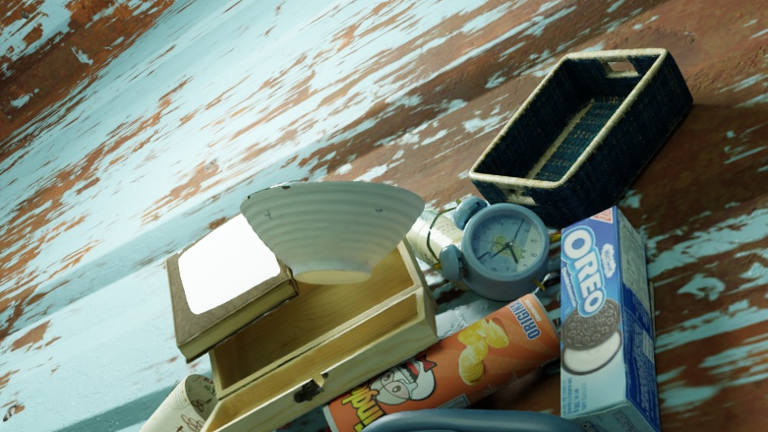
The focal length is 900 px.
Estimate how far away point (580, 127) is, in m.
0.90
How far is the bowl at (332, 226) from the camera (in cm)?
85.9
